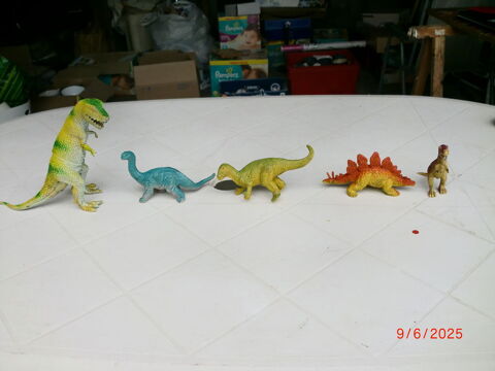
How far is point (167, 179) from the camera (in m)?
0.872
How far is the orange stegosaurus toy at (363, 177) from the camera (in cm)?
88.1
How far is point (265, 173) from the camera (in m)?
0.858
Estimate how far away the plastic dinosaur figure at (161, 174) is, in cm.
89.8
